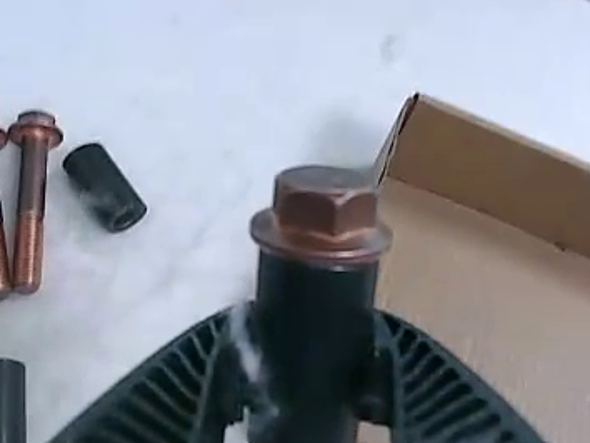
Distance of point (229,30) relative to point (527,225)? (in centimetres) 18.5 cm
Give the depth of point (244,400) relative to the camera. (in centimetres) 12.3 cm
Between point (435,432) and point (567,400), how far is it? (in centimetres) 26.5 cm
